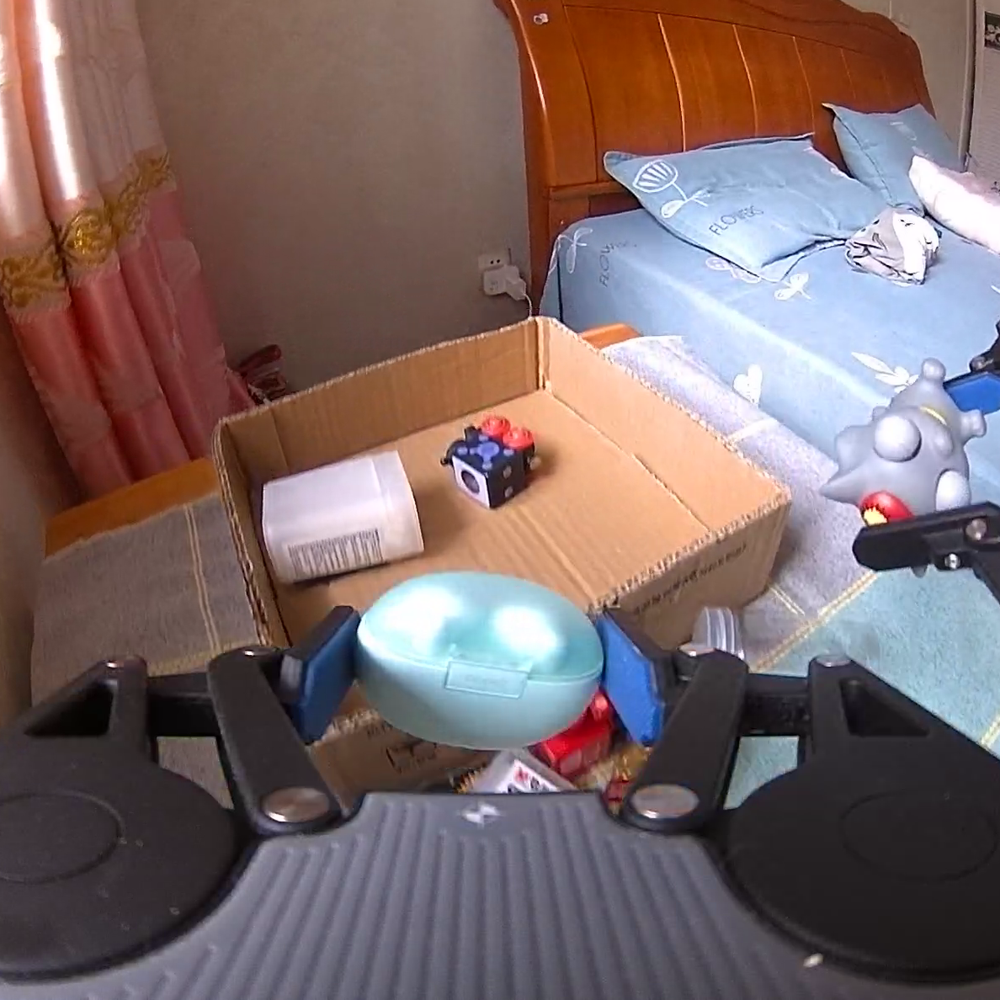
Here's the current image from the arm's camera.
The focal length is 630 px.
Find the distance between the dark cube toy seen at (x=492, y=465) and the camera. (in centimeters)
37.5 centimeters, roughly.
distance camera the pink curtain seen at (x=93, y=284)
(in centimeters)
45.5 centimeters or so.
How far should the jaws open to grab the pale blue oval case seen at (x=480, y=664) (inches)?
2.1 inches or so.
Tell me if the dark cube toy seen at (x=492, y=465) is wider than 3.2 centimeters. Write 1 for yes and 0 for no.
1
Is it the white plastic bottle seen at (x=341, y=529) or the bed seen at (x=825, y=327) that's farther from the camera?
the bed
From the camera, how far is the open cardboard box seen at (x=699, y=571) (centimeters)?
The open cardboard box seen at (x=699, y=571) sits about 26.8 centimeters away.
